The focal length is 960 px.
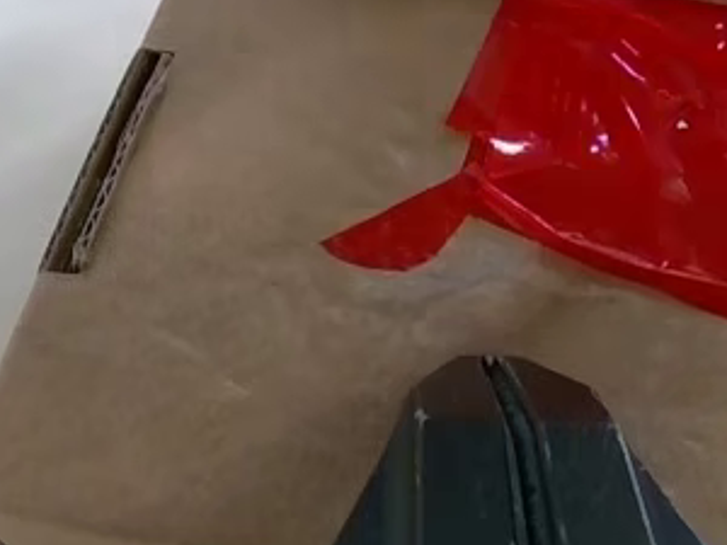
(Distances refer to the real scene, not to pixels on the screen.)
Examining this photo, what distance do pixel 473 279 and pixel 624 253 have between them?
18 millimetres

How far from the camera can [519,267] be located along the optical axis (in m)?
0.109

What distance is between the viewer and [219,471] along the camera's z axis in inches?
3.80

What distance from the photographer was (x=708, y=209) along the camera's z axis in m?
0.112

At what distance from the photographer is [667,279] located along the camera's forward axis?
0.107 meters

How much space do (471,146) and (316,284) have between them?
0.088ft

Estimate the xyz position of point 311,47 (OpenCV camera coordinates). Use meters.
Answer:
(-0.007, -0.029, 0.125)

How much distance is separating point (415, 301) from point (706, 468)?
3.6 cm

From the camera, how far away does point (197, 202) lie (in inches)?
4.48

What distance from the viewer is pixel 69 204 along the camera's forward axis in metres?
0.116

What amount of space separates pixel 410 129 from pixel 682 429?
4.9cm

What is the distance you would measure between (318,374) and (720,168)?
56 millimetres

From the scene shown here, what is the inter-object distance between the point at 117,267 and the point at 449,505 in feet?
0.191

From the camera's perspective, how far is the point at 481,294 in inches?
4.22

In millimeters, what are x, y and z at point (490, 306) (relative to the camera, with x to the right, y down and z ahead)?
(14, 4, 106)

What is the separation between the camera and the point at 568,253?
0.110 meters

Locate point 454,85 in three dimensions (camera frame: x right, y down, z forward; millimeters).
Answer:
(12, -24, 121)

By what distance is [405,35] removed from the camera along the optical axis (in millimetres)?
126
